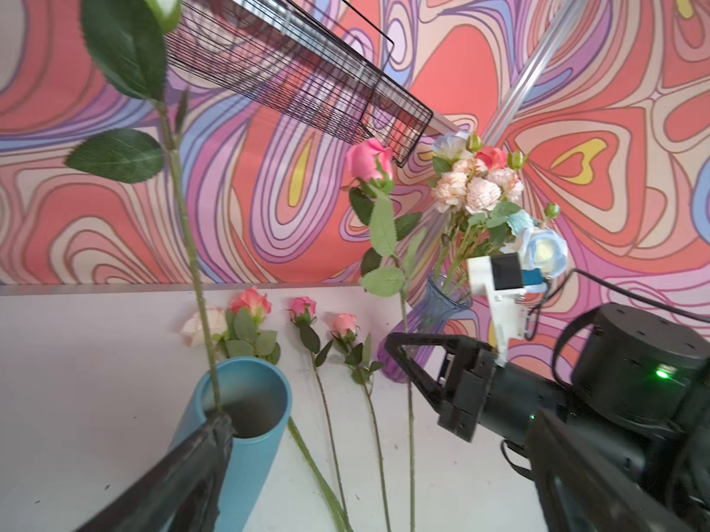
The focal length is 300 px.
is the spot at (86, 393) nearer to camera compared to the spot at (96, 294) yep
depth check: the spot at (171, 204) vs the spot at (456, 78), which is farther spot at (456, 78)
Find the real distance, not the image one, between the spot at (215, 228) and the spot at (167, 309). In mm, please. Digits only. 154
